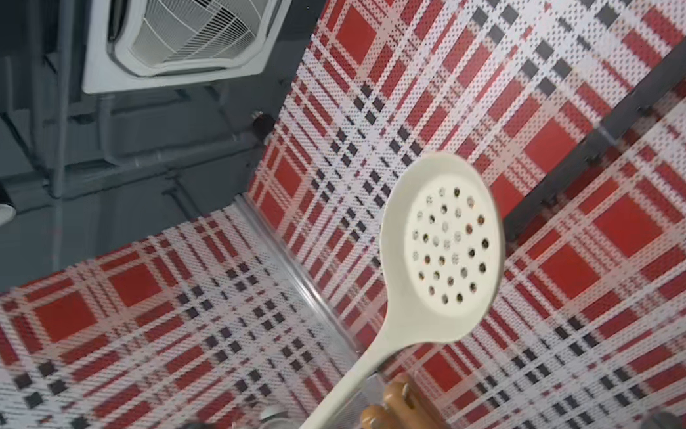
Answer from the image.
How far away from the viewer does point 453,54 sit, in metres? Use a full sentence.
Looking through the camera, point 453,54 is about 0.65 metres away.
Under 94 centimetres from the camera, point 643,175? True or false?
True
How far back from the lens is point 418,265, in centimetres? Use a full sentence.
The depth of point 418,265 is 28 centimetres.
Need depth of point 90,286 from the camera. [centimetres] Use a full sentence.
From the viewpoint of this photo, point 90,286 is 93 centimetres away.
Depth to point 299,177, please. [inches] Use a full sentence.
Point 299,177 appears at a camera distance of 39 inches.
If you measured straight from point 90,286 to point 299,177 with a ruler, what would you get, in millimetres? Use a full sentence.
The distance separating point 90,286 and point 299,177 is roughly 428 millimetres.
